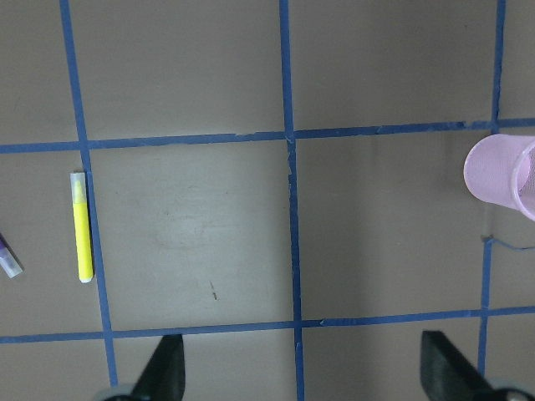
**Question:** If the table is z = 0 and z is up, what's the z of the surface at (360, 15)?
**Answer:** 0 mm

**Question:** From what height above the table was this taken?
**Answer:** 460 mm

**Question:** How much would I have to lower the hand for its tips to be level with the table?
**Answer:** 313 mm

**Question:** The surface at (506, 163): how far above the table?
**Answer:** 80 mm

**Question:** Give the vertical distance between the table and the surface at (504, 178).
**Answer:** 82 mm

